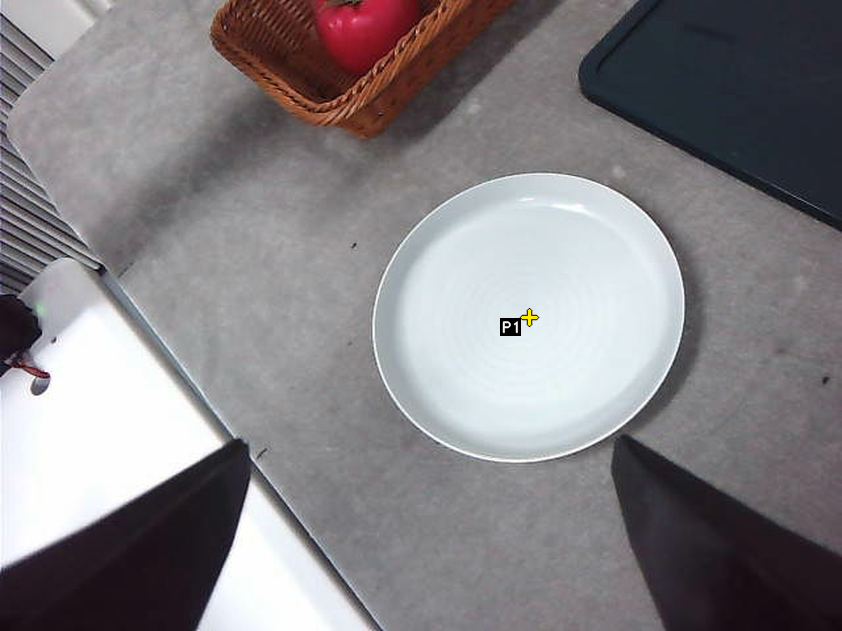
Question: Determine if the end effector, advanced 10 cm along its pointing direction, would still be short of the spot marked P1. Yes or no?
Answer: yes

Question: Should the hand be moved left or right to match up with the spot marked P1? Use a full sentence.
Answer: Relative to the end effector, the spot marked P1 falls on the right.

